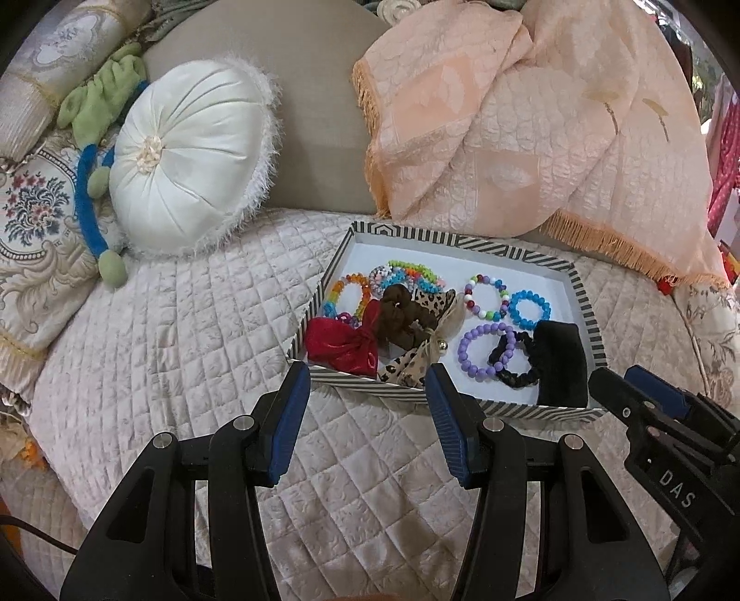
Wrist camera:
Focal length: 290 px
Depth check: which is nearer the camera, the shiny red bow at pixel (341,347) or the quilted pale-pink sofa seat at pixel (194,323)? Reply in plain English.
The shiny red bow at pixel (341,347) and the quilted pale-pink sofa seat at pixel (194,323) differ in depth, and the closer of them is the shiny red bow.
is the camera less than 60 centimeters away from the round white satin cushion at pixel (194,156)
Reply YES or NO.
YES
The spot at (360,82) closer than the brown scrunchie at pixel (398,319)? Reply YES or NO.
NO
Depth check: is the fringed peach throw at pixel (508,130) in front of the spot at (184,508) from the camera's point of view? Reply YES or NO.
NO
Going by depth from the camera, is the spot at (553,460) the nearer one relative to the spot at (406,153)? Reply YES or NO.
YES
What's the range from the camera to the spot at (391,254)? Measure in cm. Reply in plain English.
The distance between the lens and the spot at (391,254) is 39.2 centimeters.
